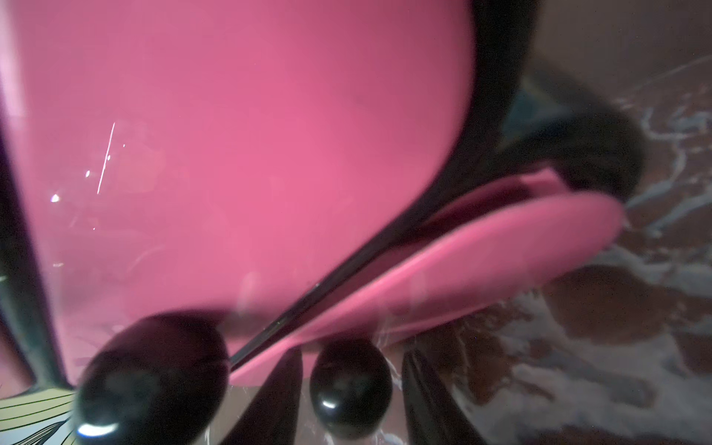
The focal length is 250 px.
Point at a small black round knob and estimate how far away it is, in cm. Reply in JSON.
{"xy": [349, 385], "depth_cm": 7.8}
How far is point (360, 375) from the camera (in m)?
0.080
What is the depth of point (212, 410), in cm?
6.3
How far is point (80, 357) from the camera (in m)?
0.080
